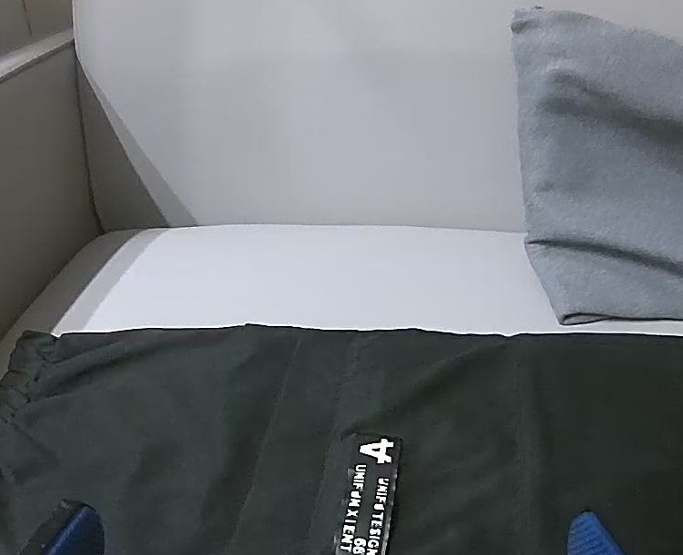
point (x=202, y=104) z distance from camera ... 556 millimetres
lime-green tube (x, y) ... lime-green tube not visible
